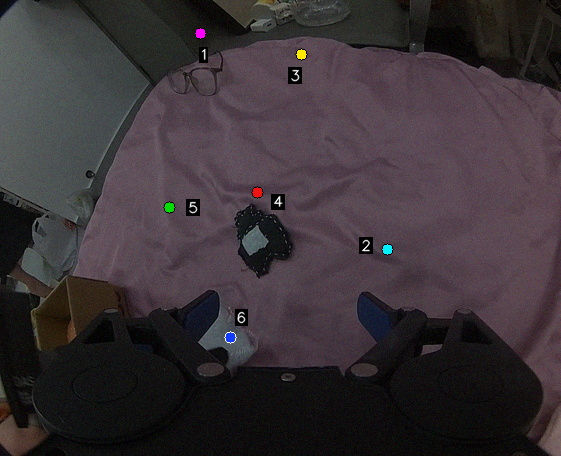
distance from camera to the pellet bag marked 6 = 9.1 inches.
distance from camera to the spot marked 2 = 8.6 inches.
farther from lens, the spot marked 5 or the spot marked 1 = The spot marked 1.
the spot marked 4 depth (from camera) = 11.0 inches.
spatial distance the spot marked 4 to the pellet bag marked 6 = 6.0 inches.
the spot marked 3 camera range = 12.4 inches.
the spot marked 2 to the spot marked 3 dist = 11.6 inches.
